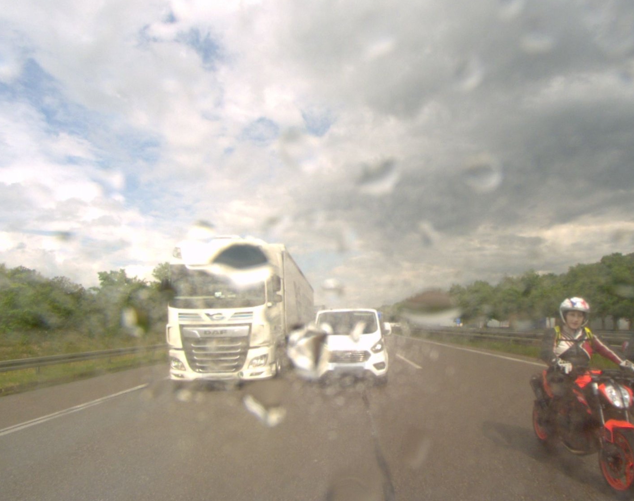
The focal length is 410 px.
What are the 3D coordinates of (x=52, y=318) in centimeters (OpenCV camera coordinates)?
(-1558, 415, 2519)

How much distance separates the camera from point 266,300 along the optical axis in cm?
986

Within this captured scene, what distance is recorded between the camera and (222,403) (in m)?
8.80

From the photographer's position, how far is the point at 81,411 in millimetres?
8579

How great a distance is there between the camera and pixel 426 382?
10332 millimetres

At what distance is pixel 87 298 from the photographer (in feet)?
97.8

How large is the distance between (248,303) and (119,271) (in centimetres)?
3150

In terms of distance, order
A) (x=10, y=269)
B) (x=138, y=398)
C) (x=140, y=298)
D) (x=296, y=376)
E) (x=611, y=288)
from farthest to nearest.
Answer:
(x=611, y=288)
(x=140, y=298)
(x=10, y=269)
(x=296, y=376)
(x=138, y=398)

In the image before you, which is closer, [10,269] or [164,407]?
[164,407]

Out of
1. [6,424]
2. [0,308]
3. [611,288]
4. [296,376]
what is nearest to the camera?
[6,424]

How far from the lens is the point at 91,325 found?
93.2ft

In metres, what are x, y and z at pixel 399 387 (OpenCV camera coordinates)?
(2.10, 3.41, 9.66)

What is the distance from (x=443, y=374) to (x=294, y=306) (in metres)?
5.68

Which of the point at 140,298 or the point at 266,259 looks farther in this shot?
the point at 140,298

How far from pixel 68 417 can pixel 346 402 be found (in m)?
5.61

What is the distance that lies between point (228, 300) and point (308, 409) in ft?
11.3

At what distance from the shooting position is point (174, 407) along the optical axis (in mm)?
8598

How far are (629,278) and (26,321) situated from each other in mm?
66837

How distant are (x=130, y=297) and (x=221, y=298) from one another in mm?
27937

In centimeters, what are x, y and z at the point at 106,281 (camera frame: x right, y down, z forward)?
(-1789, 283, 3666)

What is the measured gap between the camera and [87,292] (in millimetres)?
30502

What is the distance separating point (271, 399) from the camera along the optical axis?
352 inches
